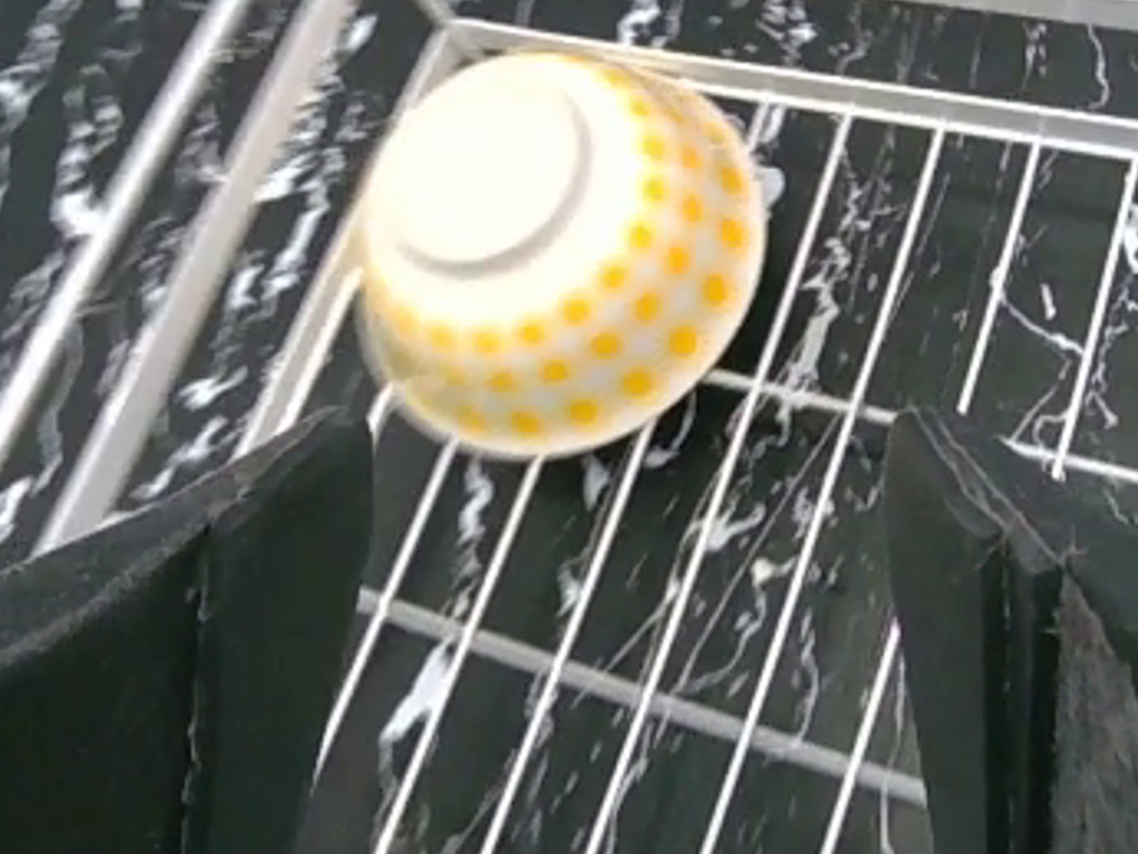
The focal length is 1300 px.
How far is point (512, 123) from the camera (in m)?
0.326
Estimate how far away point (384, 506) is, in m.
0.409
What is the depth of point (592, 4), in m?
0.463
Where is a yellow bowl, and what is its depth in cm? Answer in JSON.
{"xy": [559, 206], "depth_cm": 31.6}
